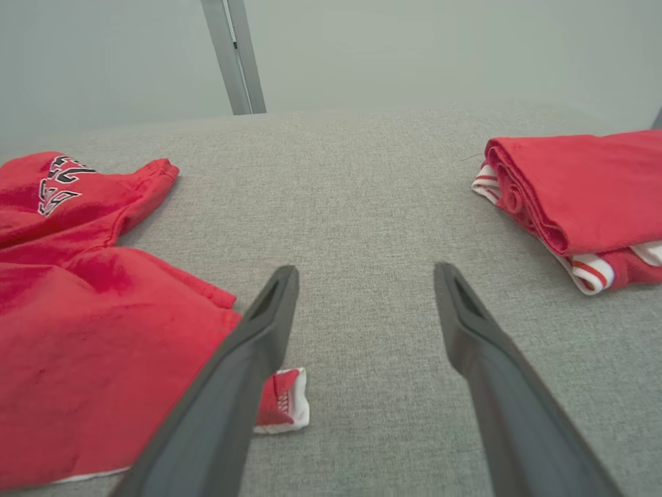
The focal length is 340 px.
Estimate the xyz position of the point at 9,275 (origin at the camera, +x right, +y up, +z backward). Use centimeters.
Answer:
(-18.5, -1.6, -20.1)

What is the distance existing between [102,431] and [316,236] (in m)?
0.153

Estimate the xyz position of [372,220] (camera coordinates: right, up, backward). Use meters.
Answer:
(0.030, 0.020, -0.246)

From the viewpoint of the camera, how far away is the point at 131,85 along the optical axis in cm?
73.1

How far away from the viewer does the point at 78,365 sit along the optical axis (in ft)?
0.484

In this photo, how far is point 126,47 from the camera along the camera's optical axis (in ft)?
2.241

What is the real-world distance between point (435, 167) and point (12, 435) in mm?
309

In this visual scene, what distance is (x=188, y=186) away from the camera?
0.978 feet

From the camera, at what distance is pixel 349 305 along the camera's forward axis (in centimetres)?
19.7

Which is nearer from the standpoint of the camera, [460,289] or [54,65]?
[460,289]

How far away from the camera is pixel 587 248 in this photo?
0.556 feet

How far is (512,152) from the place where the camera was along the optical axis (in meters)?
0.218

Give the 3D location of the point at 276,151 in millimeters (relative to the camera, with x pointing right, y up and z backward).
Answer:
(-53, 94, -336)

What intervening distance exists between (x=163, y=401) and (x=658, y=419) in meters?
0.222

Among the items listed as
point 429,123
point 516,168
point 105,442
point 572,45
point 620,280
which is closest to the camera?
point 105,442

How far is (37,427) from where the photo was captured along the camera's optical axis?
0.146 metres

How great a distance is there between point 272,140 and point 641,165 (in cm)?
31.5

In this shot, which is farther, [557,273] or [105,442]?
[557,273]

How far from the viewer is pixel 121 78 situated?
721 millimetres

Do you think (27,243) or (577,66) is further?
(577,66)

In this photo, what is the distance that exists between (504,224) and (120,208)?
27.5 cm

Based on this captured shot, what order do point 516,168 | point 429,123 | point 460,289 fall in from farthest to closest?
point 429,123
point 516,168
point 460,289

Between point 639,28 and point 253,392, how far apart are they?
991 mm
